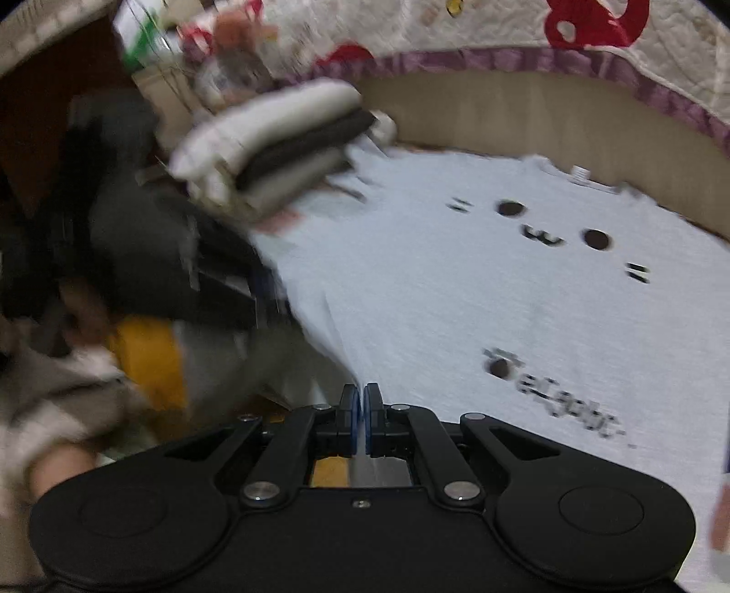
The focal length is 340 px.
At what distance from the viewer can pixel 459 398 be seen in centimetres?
23.3

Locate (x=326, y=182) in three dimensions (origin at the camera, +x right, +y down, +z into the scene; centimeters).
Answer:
(-6.0, -23.5, 57.5)

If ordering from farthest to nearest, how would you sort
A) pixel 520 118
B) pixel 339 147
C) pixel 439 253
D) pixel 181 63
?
pixel 181 63, pixel 339 147, pixel 520 118, pixel 439 253

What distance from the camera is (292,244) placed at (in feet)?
1.438

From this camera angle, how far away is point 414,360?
266 millimetres

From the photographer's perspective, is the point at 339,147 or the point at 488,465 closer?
the point at 488,465

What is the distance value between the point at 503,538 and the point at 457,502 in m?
0.011

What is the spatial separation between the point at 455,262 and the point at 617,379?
0.660 feet

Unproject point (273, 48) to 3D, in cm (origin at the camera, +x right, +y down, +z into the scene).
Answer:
(-21.5, -64.9, 62.3)

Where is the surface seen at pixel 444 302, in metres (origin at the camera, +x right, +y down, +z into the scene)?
(0.077, -0.010, 0.306)

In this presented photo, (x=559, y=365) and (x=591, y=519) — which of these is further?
(x=559, y=365)

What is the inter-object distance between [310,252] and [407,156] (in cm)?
33.3

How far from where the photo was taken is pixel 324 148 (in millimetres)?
526

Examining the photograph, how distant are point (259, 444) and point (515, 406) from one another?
195 millimetres

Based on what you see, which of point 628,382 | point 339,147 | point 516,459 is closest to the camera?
point 516,459

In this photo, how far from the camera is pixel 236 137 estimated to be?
16.41 inches

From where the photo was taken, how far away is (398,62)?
1.666ft

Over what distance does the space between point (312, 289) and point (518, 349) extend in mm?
215

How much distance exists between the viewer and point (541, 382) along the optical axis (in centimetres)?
22.5

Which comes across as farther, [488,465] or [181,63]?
[181,63]

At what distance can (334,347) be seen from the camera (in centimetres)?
29.4

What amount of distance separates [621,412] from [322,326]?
0.269m

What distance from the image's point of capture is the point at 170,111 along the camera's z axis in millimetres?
763
